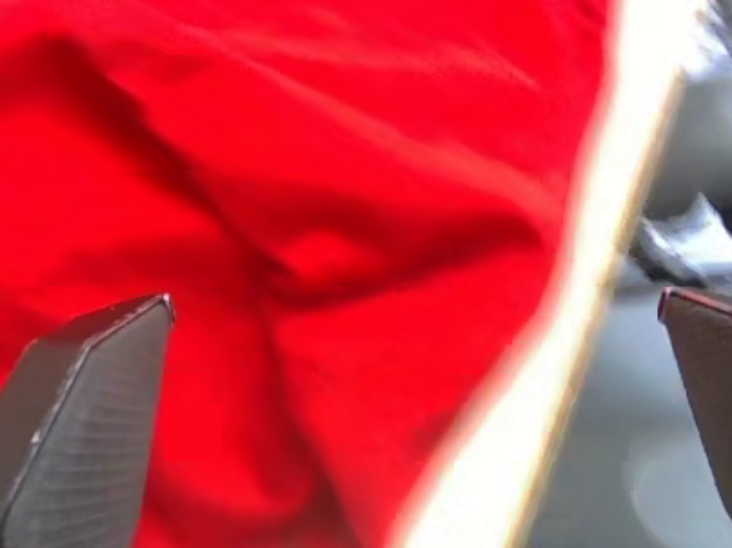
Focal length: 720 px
Say the depth of the spot at (435, 68). [cm] Answer in a sentence.
=> The distance between the lens and the spot at (435, 68) is 16.8 cm.
Straight-line distance, the spot at (60, 269) to the spot at (106, 265)? [cm] Answer in a sentence.
=> Between the spot at (60, 269) and the spot at (106, 265), the distance is 0.7 cm.
Give the depth of the spot at (378, 205) relative to the camera. [cm] Answer in a sentence.
=> The distance between the lens and the spot at (378, 205) is 13.2 cm.
Estimate the camera's range to the spot at (364, 182). [cm] Answer in a sentence.
=> The camera is separated from the spot at (364, 182) by 13.2 cm.
In this picture, how far from the camera is the spot at (60, 269)? [cm] Answer in a sentence.
=> The spot at (60, 269) has a depth from the camera of 11.6 cm.
How far is the spot at (106, 265) from me, looking through this camera? [cm] Answer in a sentence.
=> The spot at (106, 265) appears at a camera distance of 11.9 cm.
Not the pixel distance, the real one: how far is the spot at (502, 71) from the spot at (364, 182)? [cm] Answer in a sentence.
=> A string stretched from the spot at (502, 71) to the spot at (364, 182) would measure 6.3 cm.
